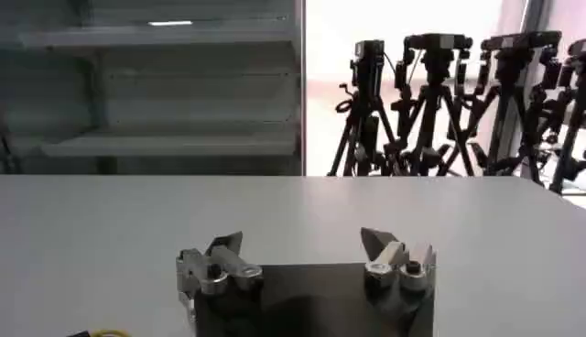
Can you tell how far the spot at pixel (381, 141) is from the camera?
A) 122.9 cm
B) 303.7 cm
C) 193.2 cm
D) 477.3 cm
A
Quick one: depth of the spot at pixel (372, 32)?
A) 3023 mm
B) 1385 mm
B
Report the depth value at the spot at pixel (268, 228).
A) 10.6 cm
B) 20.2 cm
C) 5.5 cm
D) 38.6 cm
D
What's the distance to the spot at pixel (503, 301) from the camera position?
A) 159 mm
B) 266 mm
B
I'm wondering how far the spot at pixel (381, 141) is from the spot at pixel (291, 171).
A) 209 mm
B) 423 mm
B
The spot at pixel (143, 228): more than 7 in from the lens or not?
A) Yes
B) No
A
